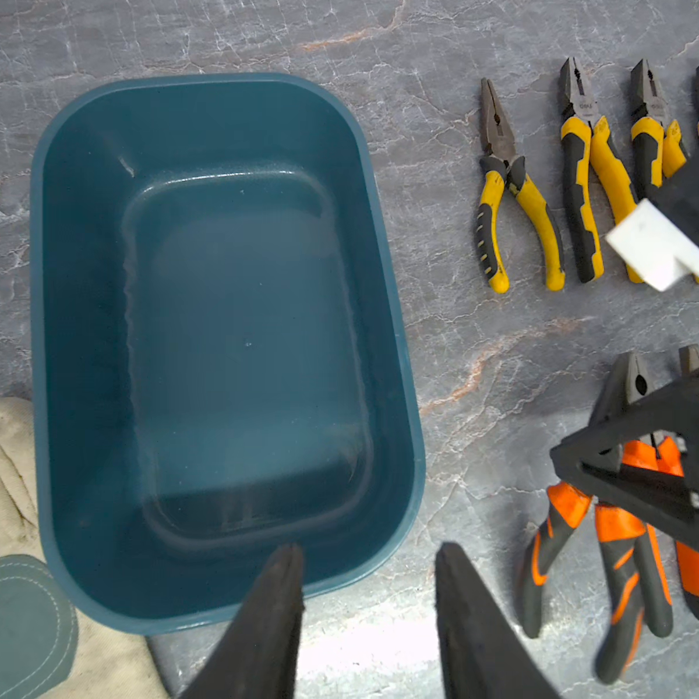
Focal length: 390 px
How far forward along the gripper's axis does the box at (80, 363) sit relative to the gripper's fingertips? Round it. Tell me briefly.
Around 11 cm to go.
Should the hand be moved left or right to match up with the box at (80, 363)? Tell me briefly.
That's left.
